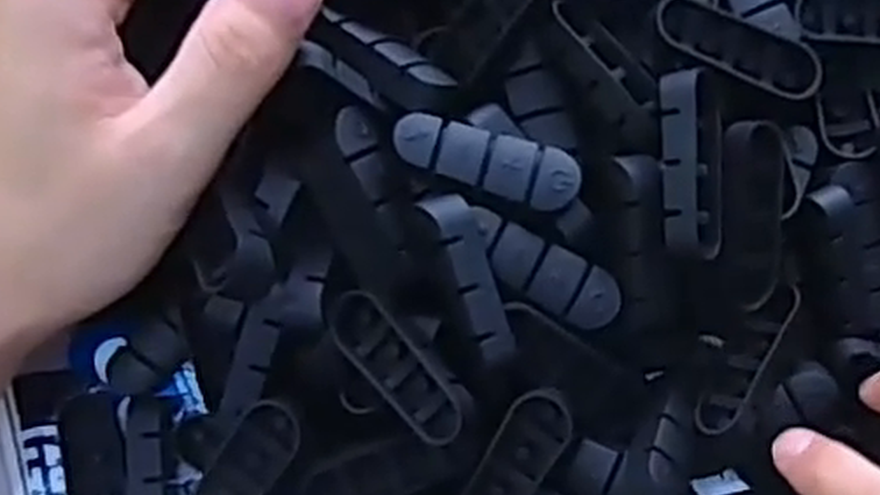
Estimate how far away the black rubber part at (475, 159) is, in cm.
27.2
